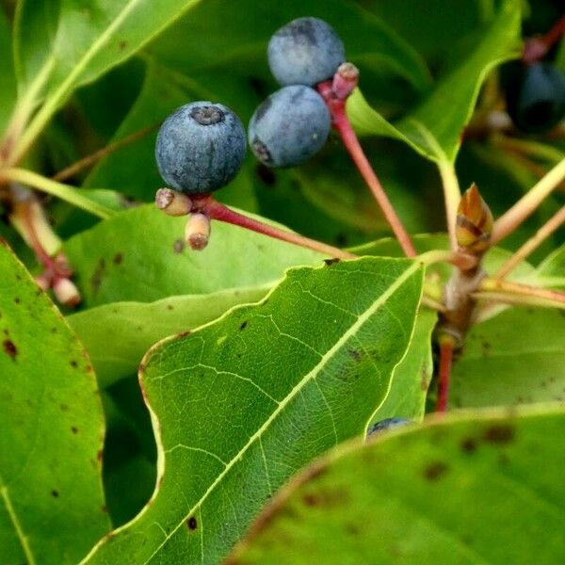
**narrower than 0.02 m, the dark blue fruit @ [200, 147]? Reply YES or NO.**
YES

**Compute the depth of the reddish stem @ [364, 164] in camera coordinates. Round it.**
Approx. 0.19 m

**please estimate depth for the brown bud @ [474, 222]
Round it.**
Approx. 0.18 m

